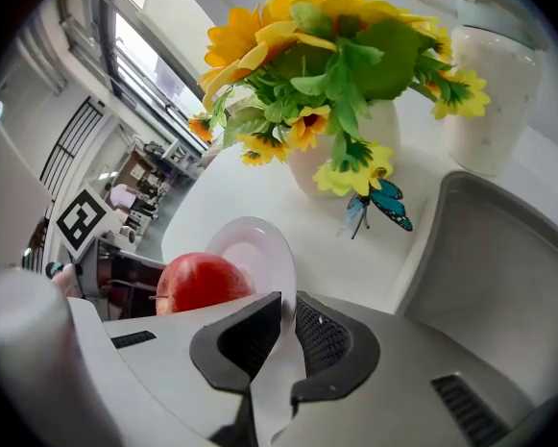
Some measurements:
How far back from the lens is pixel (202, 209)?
approx. 11.3 in
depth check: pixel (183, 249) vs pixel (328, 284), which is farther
pixel (183, 249)
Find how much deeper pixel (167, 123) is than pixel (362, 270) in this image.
approx. 68.4 in
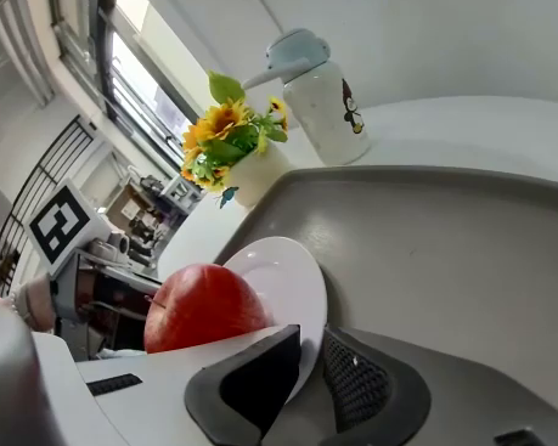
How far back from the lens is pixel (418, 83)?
approx. 11.8 in
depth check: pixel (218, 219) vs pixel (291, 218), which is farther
pixel (218, 219)
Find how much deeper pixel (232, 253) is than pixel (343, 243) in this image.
approx. 3.6 in
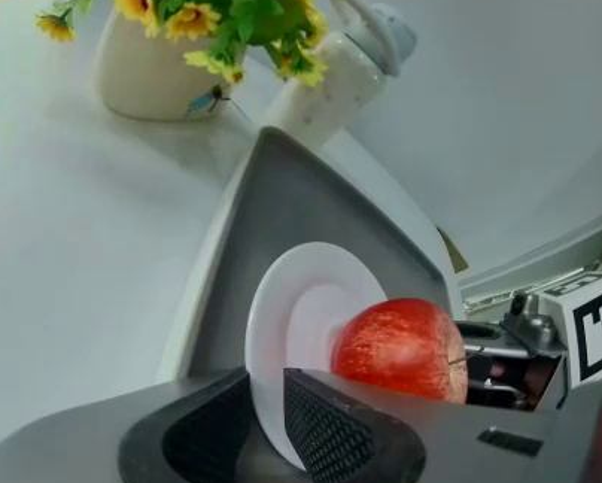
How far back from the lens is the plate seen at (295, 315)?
approx. 5.4 in
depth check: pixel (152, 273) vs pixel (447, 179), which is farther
pixel (447, 179)
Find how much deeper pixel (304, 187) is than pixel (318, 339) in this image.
approx. 2.7 in
